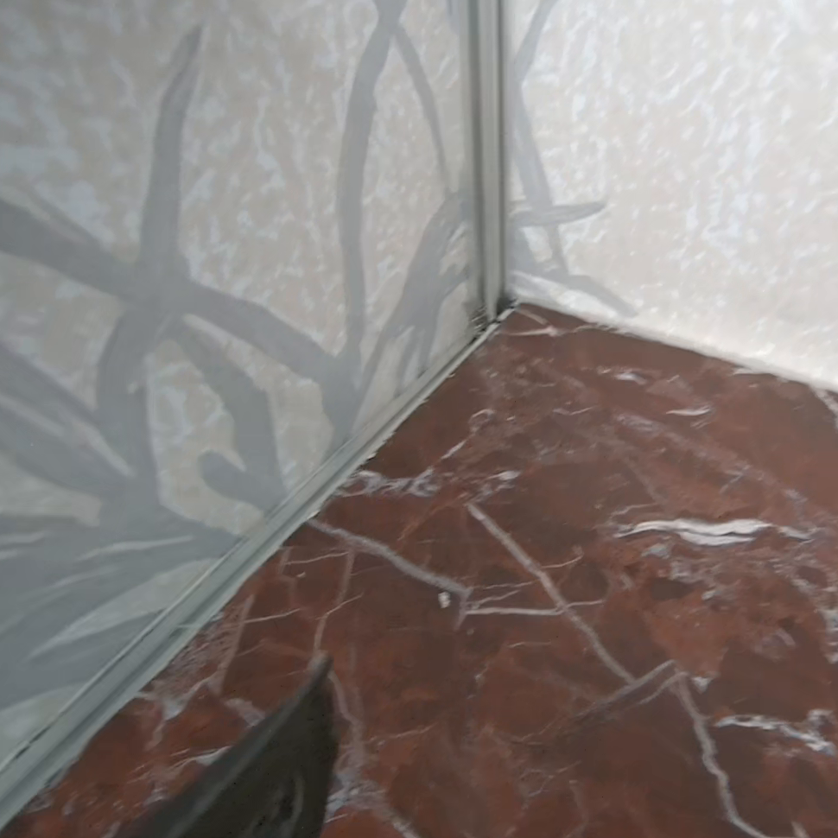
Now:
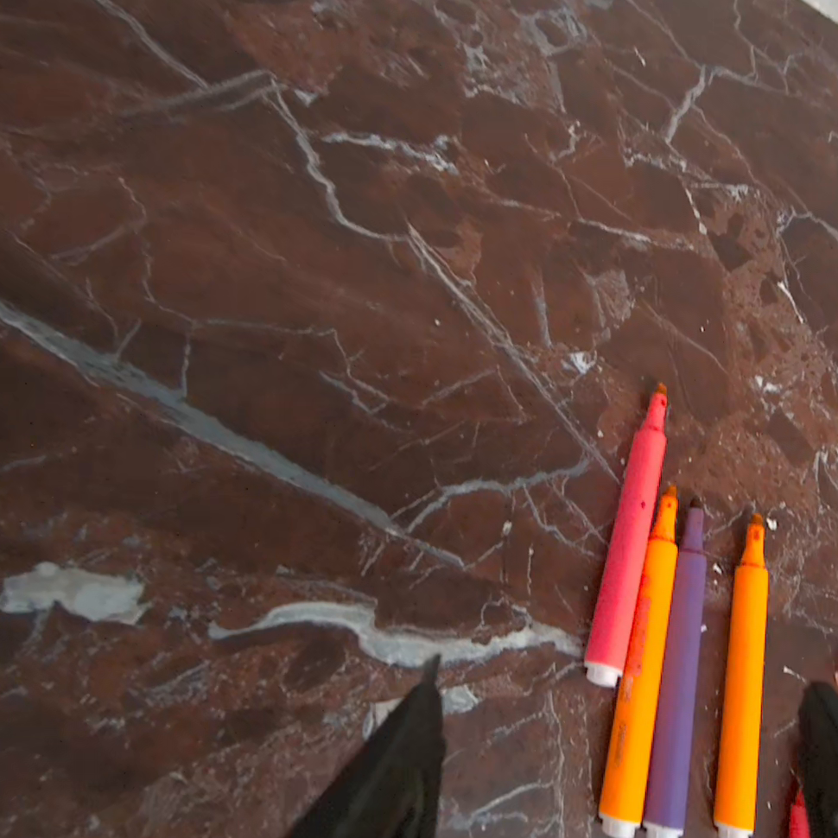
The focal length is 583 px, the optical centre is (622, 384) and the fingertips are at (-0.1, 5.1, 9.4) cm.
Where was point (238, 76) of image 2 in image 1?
[654, 669]
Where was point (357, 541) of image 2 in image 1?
out of view
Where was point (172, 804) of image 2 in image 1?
out of view
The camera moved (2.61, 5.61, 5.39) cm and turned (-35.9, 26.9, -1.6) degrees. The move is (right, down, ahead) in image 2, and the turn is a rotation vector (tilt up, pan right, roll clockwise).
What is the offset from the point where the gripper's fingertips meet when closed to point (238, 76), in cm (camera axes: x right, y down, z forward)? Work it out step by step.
In image 1: (654, 669)
Lens distortion: small, but non-square pixels can throw off triangulation
Depth by eye ≈ 23.5 cm
Right of the camera ≈ -15.5 cm
Down from the camera ≈ -11.6 cm
From the fingertips = (right, down, depth) - fingertips = (-15.5, -11.6, 23.5) - (-0.1, 5.1, 9.4) = (-15.4, -16.7, 14.1) cm
Between the fingers? no
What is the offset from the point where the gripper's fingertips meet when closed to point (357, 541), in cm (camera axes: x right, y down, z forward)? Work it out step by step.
In image 1: out of view, so can't triangulate
Depth by eye ≈ 20.3 cm
Right of the camera ≈ -9.2 cm
Down from the camera ≈ 5.1 cm
From the fingertips = (right, down, depth) - fingertips = (-9.2, 5.1, 20.3) - (-0.1, 5.1, 9.4) = (-9.1, 0.0, 10.9) cm
Between the fingers? no
